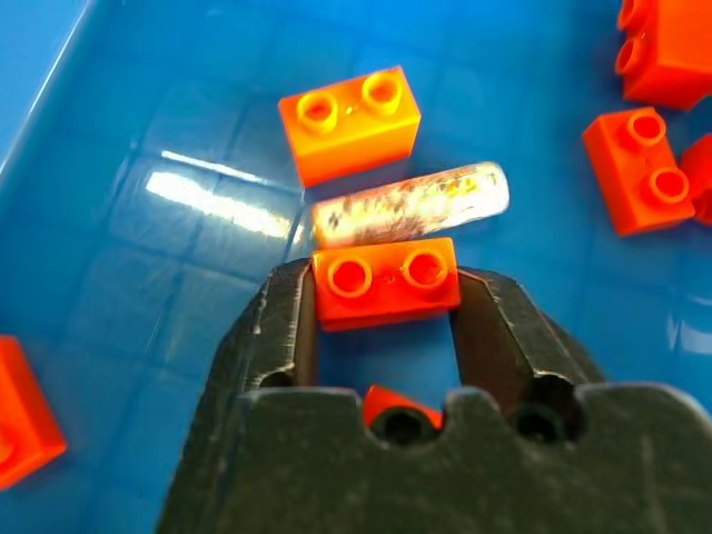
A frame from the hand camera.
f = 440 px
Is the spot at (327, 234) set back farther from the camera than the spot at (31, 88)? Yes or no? No
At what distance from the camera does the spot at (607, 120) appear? 0.113 metres
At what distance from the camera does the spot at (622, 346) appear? 0.108 metres
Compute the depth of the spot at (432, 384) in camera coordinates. 0.102 metres
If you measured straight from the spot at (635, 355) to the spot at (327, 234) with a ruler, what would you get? 0.081 metres
